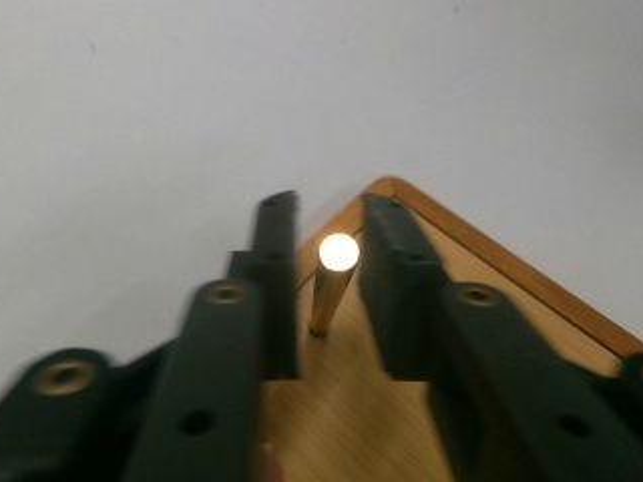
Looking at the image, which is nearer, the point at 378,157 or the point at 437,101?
the point at 378,157

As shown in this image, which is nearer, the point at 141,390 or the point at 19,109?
the point at 141,390

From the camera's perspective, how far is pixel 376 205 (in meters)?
0.108

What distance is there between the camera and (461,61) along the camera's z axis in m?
0.237

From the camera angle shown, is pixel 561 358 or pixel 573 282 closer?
pixel 561 358

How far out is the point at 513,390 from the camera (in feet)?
0.187

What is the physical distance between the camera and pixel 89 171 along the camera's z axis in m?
0.161

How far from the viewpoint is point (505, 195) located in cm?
18.5

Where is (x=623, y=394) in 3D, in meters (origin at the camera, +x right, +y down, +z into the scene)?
(0.042, 0.021, 0.063)

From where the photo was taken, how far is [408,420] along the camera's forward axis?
11.9 centimetres

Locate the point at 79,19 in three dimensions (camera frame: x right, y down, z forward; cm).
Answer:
(-12.2, -11.2, 21.3)

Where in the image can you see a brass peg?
(328, 284)

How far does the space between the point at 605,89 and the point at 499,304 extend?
0.227 m

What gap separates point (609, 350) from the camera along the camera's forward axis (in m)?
0.142

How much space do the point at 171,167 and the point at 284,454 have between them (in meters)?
0.113

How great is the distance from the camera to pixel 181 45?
0.212 m

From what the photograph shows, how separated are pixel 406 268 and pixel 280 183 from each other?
0.323ft

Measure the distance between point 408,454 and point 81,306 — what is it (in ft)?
0.349
